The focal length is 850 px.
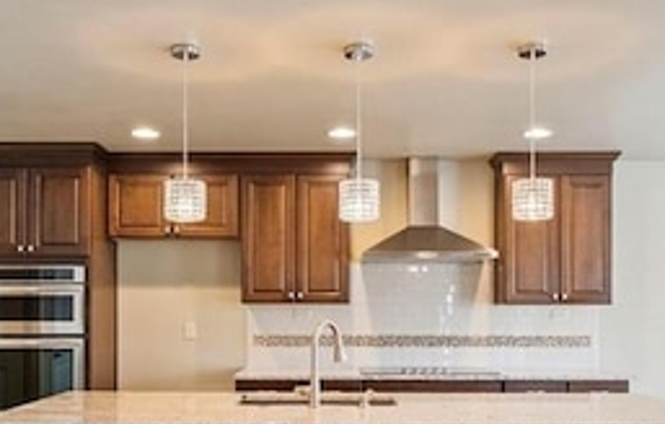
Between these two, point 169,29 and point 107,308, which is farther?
point 107,308

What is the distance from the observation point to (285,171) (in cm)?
586

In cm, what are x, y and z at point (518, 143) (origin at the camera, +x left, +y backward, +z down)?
(-120, -552, -43)

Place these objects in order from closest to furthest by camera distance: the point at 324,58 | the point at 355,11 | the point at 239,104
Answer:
the point at 355,11 → the point at 324,58 → the point at 239,104

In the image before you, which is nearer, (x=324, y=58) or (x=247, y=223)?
(x=324, y=58)

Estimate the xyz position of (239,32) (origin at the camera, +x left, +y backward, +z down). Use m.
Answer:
(0.35, -3.31, -0.67)

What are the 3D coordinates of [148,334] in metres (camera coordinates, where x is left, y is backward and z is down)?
(1.33, -6.16, 0.90)

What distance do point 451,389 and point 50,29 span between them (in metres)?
3.39

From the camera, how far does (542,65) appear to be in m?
3.76

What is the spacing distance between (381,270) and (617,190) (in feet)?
5.93

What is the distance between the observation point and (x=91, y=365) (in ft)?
18.2

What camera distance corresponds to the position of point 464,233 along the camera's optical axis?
20.0 feet

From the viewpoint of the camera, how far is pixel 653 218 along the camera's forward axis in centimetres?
618

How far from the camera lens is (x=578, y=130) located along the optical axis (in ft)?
16.9

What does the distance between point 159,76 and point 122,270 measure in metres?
2.61

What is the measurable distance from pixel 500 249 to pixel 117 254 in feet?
9.03

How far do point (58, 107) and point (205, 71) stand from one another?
1168mm

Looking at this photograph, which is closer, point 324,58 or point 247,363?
point 324,58

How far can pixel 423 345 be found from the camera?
19.9 ft

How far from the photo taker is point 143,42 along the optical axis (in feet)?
11.4

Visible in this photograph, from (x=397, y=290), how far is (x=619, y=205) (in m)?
1.73

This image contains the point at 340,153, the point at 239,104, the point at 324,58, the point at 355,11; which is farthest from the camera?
the point at 340,153

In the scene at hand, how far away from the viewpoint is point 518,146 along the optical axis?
560 centimetres
